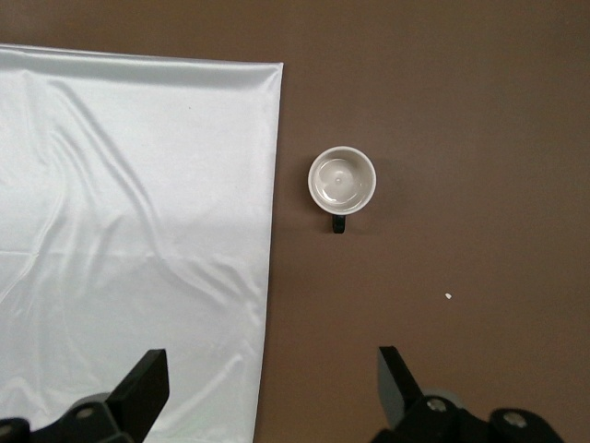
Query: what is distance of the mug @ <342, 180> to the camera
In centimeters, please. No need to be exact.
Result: The mug @ <342, 180> is at a depth of 58 cm.
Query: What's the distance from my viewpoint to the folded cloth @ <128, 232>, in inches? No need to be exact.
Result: In camera coordinates, the folded cloth @ <128, 232> has a depth of 24 in.
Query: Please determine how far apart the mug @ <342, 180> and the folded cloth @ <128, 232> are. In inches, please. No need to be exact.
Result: Between the mug @ <342, 180> and the folded cloth @ <128, 232>, the distance is 15 in.
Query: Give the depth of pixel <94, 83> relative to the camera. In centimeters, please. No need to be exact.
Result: The distance between the lens and pixel <94, 83> is 58 cm.
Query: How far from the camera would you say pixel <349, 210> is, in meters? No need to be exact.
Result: The camera is separated from pixel <349, 210> by 0.51 m.
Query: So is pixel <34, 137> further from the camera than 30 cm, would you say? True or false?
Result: true
